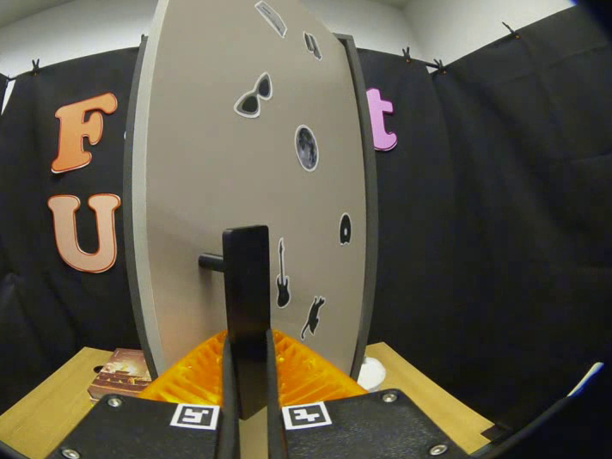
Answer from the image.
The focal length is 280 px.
The range from the camera to the point at (401, 144) is 96.9 centimetres.
The point at (213, 104) and the point at (455, 166) are 114.8 centimetres apart.
Relative to the camera, the point at (455, 166) sits at a depth of 102.7 centimetres.
